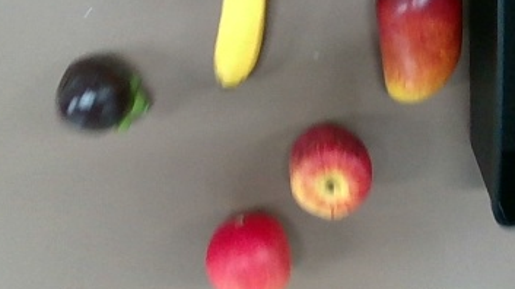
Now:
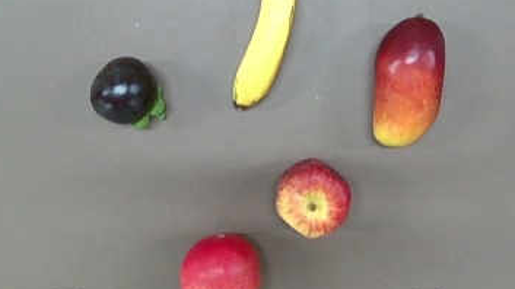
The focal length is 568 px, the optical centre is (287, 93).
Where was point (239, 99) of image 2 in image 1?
[225, 81]
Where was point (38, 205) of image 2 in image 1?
[44, 215]
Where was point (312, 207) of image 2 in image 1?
[330, 187]
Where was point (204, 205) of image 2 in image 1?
[215, 186]
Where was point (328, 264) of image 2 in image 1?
[360, 221]
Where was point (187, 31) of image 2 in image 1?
[147, 6]
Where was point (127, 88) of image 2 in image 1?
[96, 95]
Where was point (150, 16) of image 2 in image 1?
out of view
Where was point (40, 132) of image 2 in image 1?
[20, 145]
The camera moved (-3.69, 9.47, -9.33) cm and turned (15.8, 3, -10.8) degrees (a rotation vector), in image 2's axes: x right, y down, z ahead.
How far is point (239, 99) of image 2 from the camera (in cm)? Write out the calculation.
In image 1: (225, 81)
Lens distortion: small
With the camera's turn undone = (225, 81) rotated by (-15.8, -3, 10.8) degrees = (181, 225)
Shift in y = 225 − 99 = 126 px
Pixels from centre = 225 − 93 = 132 px
Depth = (focal length × move down − pixels from centre × move ahead) / shift = (568 × 9.47 − 132 × (-9.33)) / 126 = (5378.96 − (-1231.56)) / 126 = 6610.52 / 126 = 52.5 cm
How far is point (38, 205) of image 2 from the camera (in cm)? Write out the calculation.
In image 1: (44, 215)
Lens distortion: small
With the camera's turn undone = (44, 215) rotated by (-15.8, -3, 10.8) degrees = (-54, 339)
Shift in y = 339 − 205 = 134 px
Pixels from centre = 339 − 93 = 246 px
Depth = (focal length × move down − pixels from centre × move ahead) / shift = (568 × 9.47 − 246 × (-9.33)) / 134 = (5378.96 − (-2295.18)) / 134 = 7674.14 / 134 = 57.3 cm
